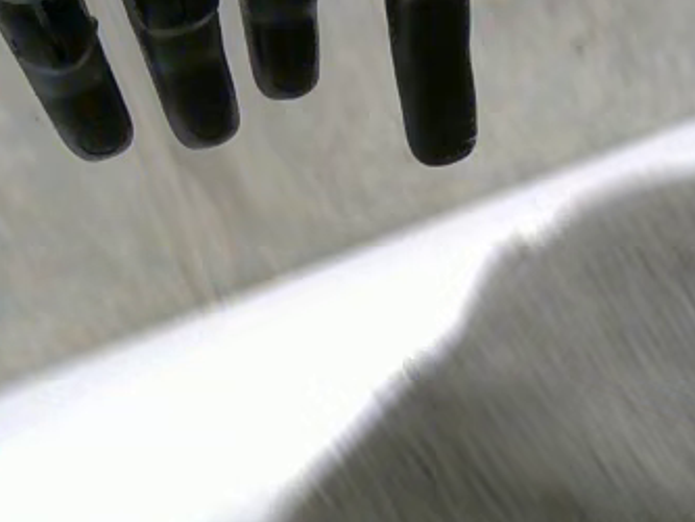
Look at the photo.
How far from the camera would you say the spot at (349,88) is in m? -> 0.679
i need the depth for the spot at (597,105)
[m] -> 0.792
Tell me how far into the scene the spot at (46,305) sits, measured from the camera. [m] -> 0.588
The spot at (322,249) — depth in m? -> 0.674
What's the camera depth reading for the spot at (341,378) in m? -> 0.406
